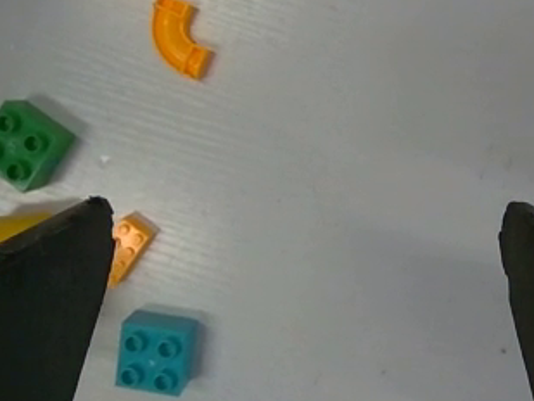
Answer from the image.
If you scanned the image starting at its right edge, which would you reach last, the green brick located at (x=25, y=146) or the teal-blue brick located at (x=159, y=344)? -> the green brick
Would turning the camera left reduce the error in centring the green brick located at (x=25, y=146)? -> yes
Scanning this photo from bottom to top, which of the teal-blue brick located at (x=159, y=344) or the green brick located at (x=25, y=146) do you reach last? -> the green brick
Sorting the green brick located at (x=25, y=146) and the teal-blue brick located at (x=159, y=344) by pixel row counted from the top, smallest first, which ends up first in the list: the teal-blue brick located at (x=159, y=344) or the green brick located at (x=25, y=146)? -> the green brick
